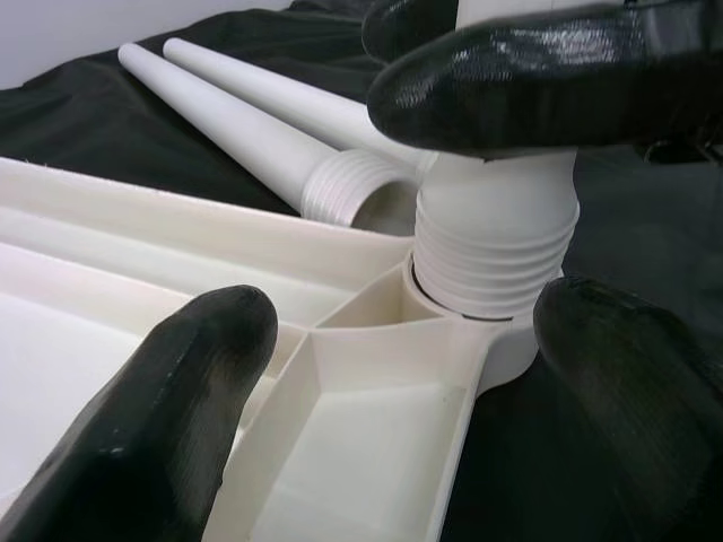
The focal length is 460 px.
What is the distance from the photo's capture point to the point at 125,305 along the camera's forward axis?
181 millimetres

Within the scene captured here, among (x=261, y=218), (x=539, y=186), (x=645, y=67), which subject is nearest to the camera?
(x=645, y=67)

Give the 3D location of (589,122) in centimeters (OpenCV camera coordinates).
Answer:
(4.1, -2.7, 8.3)

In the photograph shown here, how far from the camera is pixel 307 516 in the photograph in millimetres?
127

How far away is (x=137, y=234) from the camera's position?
0.214m

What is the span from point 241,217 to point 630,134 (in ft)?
0.477

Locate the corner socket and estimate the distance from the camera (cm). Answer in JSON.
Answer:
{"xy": [451, 329], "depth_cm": 14.5}

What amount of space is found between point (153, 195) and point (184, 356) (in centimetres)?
15.8

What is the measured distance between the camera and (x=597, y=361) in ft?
0.260

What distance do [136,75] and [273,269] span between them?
30.6 centimetres

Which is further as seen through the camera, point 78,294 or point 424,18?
point 78,294

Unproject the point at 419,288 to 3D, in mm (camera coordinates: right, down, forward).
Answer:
(19, 6, 158)

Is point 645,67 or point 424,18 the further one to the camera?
point 424,18

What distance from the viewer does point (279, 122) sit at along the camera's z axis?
27.8cm

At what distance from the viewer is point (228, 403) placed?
0.250 feet

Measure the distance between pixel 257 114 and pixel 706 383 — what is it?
0.912 ft

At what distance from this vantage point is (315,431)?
0.482 feet

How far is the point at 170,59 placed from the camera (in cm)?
42.4
